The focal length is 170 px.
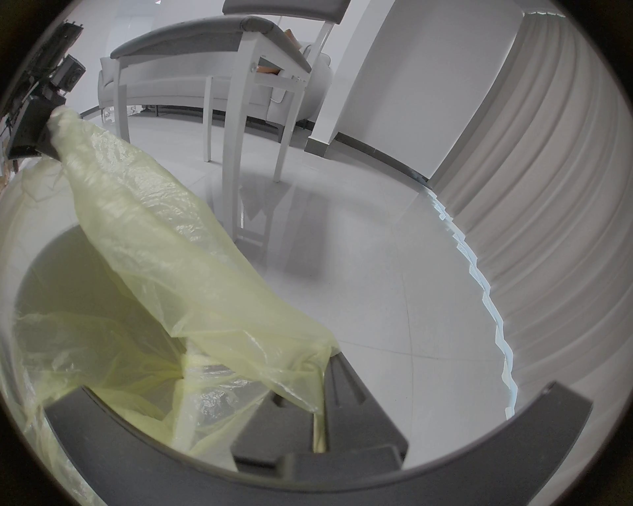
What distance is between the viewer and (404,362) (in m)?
0.348

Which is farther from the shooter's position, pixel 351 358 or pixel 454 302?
pixel 454 302

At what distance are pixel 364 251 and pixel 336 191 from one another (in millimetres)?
360

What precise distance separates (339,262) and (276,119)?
3.134ft

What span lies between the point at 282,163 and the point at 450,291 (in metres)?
0.854

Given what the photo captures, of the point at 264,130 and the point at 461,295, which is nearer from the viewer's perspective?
the point at 461,295

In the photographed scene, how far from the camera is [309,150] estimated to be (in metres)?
0.995

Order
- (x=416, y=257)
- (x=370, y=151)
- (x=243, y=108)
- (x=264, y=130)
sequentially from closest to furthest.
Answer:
(x=243, y=108) → (x=416, y=257) → (x=264, y=130) → (x=370, y=151)

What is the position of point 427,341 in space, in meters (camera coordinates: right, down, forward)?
(0.319, 0.252, 0.405)

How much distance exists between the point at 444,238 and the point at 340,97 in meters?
1.048

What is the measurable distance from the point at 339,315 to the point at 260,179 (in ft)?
1.900

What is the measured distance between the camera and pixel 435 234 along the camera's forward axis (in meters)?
0.903

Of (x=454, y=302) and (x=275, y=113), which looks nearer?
(x=454, y=302)

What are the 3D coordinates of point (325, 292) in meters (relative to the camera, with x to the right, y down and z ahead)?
(0.022, 0.094, 0.409)

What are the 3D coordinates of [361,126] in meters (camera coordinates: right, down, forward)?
(0.429, -1.219, 1.377)

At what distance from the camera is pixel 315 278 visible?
0.424 m

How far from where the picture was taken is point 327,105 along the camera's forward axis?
2.620 ft

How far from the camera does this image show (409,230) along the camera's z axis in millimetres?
792

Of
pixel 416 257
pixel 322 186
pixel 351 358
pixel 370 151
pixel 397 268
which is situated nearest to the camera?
pixel 351 358

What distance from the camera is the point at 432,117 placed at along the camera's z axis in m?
1.146

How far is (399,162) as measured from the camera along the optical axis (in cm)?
154.2

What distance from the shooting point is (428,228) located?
2.983ft

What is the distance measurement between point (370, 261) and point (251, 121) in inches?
52.85
